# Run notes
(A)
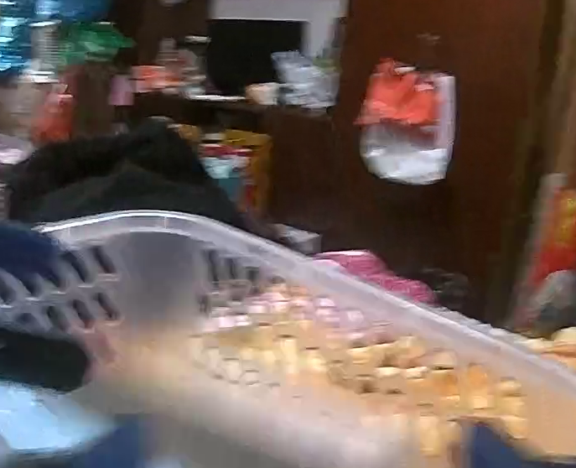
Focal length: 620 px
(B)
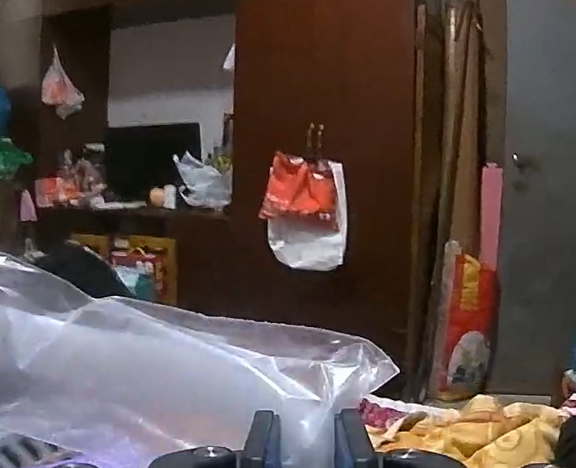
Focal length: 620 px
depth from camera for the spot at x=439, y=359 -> Estimated at 2.56 m.
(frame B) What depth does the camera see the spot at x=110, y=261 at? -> About 2.91 m from the camera.
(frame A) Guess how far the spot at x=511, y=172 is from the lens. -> I'd say 2.24 m.
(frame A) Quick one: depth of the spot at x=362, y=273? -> Approximately 1.30 m.
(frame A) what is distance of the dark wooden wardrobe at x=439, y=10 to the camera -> Approximately 2.27 m.
